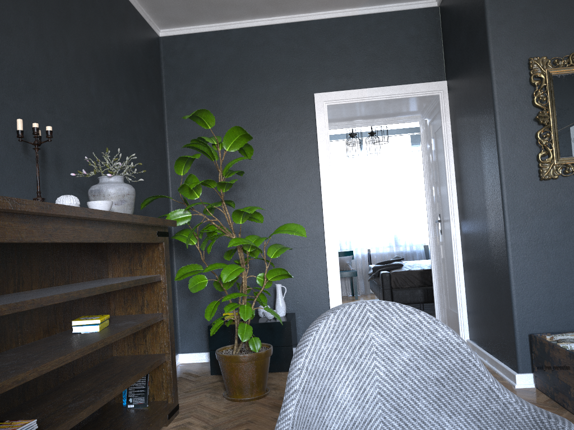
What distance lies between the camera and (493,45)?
315cm

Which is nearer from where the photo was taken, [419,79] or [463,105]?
[463,105]

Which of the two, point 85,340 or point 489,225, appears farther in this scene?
point 489,225

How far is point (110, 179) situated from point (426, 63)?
295 cm

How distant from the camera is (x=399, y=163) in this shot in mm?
8784

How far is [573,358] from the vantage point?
2.48 meters

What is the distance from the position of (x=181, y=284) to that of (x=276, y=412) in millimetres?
1843

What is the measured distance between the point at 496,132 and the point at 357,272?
579 centimetres

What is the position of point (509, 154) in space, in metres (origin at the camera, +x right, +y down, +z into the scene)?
(1.39, -0.43, 3.11)

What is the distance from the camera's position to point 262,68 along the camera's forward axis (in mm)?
4437

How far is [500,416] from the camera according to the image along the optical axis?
1.11 meters

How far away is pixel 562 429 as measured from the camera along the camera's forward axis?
99cm

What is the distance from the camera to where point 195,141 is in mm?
3344

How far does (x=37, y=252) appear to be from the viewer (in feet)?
7.63

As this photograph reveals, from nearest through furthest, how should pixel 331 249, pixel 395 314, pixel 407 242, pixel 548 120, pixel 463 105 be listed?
pixel 395 314 → pixel 548 120 → pixel 463 105 → pixel 331 249 → pixel 407 242

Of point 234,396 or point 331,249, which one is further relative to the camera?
point 331,249

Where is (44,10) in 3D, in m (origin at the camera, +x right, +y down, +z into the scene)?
(-1.28, -1.12, 2.62)

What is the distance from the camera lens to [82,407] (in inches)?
79.1

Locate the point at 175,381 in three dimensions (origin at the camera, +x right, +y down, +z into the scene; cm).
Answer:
(-67, 95, 297)

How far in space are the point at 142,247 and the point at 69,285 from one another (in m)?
0.61

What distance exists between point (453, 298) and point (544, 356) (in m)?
1.89

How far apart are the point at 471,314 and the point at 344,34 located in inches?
103

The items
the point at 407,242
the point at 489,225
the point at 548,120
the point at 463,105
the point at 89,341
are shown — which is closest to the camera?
the point at 89,341
